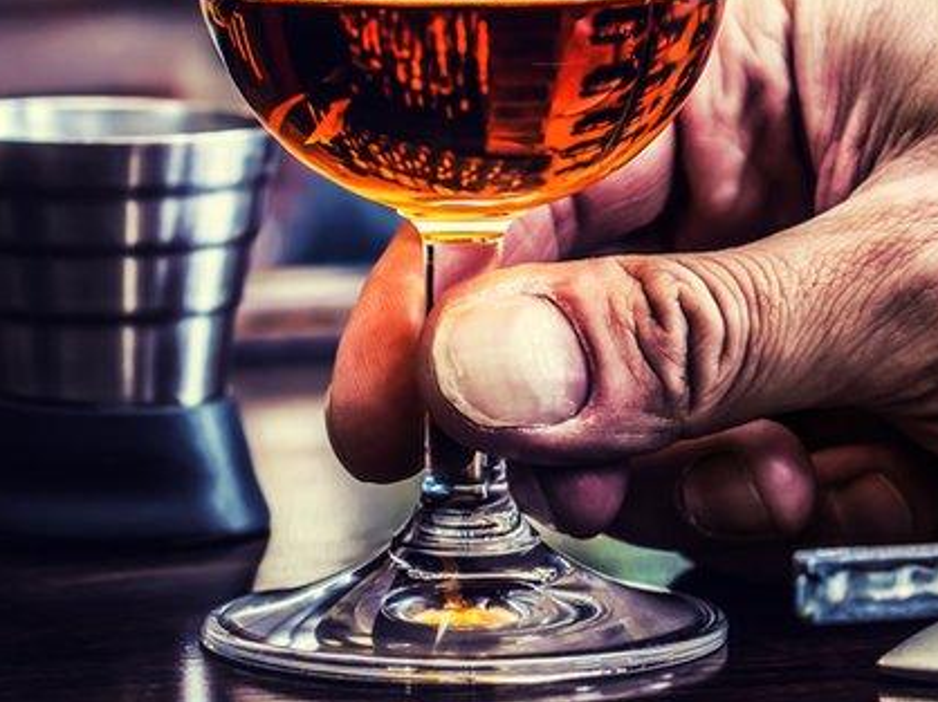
What's the depth to the stainless steel jigger?
(a) 59.1 centimeters
(b) 111.6 centimeters
(c) 16.6 centimeters
(d) 31.3 centimeters
Answer: a
